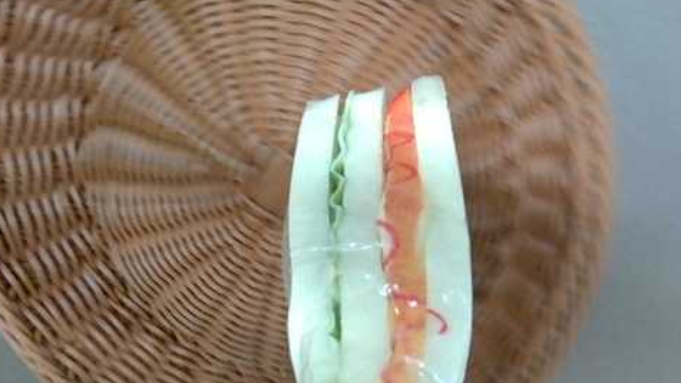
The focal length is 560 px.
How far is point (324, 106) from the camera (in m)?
0.173
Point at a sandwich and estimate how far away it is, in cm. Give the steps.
Pixel: (377, 326)
Edge pixels: (288, 331), (470, 329)
Span in the image = √((470 - 288)² + (331 - 329)²) = 182 px
Actual span ≈ 4.4 cm
Depth = focal length · actual span / span in the image = 560 · 4.4 / 182 = 13.5 cm
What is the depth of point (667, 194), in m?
0.283
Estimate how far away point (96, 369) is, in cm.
27.7
